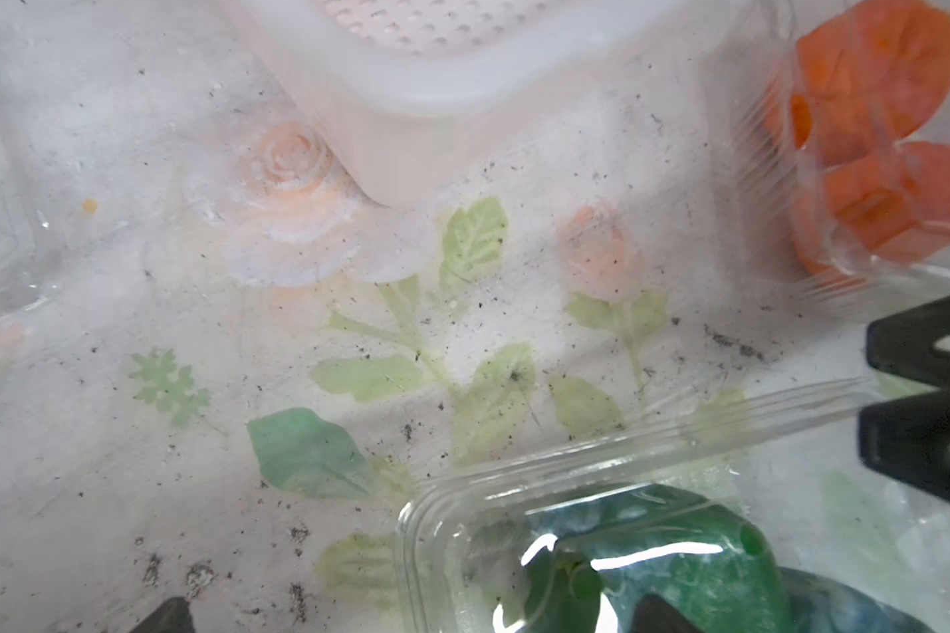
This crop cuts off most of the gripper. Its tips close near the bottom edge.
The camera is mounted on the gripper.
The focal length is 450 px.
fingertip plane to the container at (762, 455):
96 millimetres.
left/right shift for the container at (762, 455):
Right: 150 millimetres.
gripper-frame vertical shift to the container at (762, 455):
Down: 30 millimetres.
